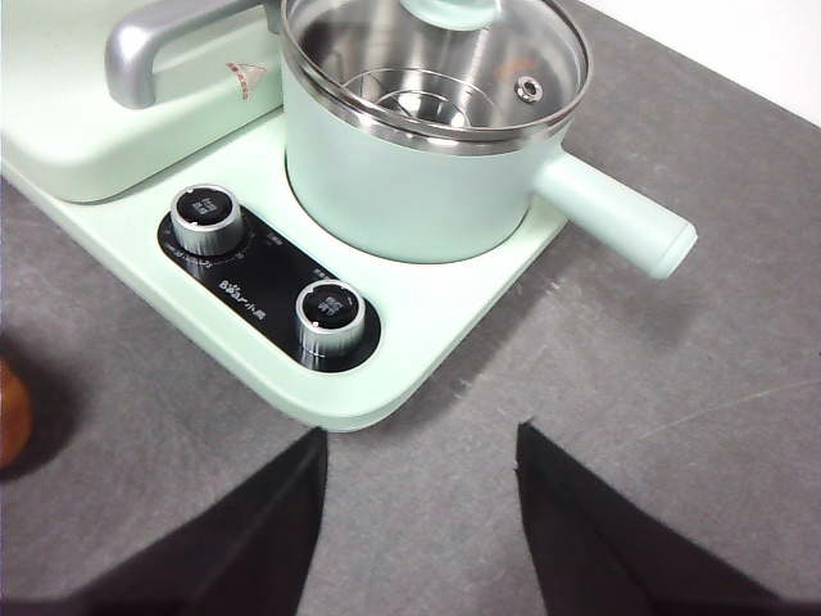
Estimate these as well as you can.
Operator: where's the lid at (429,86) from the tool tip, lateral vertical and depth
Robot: Right: 0.5 cm; up: 6.9 cm; forward: 27.7 cm.
